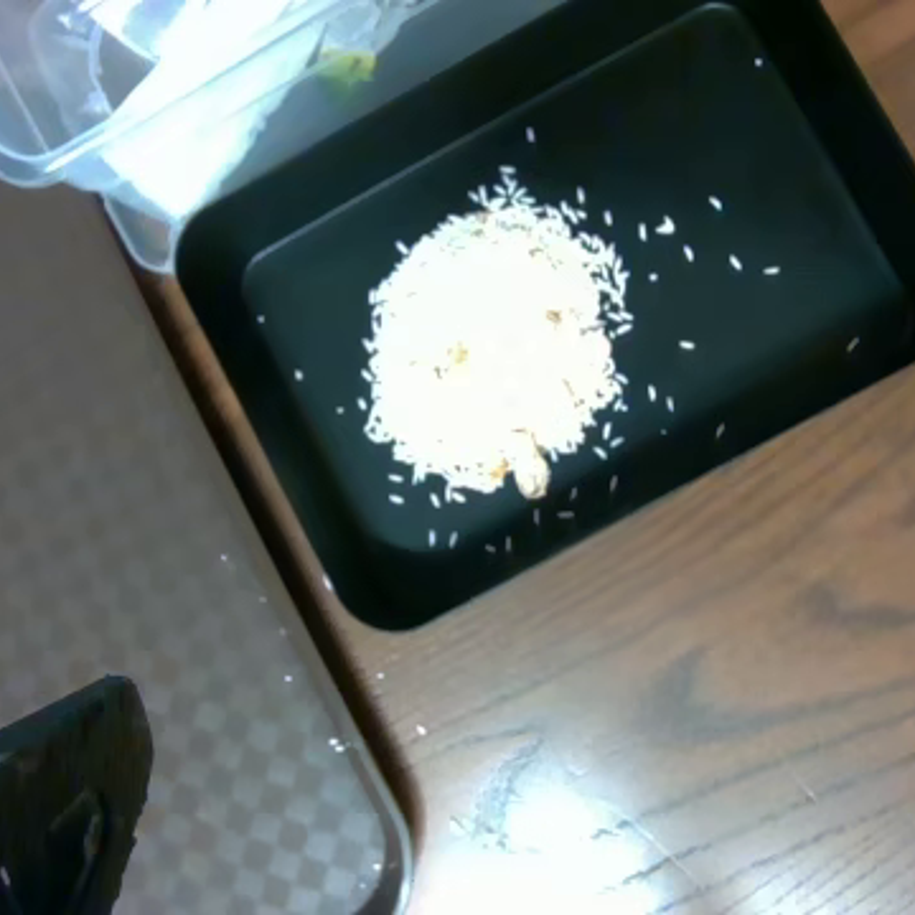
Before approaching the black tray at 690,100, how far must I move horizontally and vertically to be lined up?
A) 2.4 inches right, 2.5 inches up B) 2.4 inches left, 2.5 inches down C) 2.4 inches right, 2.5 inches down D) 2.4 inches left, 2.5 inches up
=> A)
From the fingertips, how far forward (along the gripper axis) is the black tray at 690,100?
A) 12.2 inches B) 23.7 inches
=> A)
